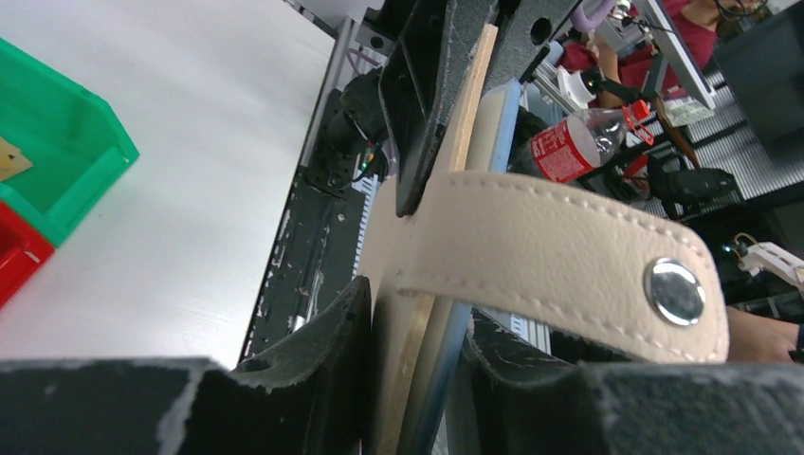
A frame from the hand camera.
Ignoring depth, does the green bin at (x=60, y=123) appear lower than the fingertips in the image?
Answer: no
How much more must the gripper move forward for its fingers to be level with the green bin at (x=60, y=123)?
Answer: 0.242 m
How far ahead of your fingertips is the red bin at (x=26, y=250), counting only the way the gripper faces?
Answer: 0.112 m
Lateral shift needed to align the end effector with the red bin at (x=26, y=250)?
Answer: left 0.300 m
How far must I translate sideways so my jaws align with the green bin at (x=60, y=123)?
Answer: left 0.325 m
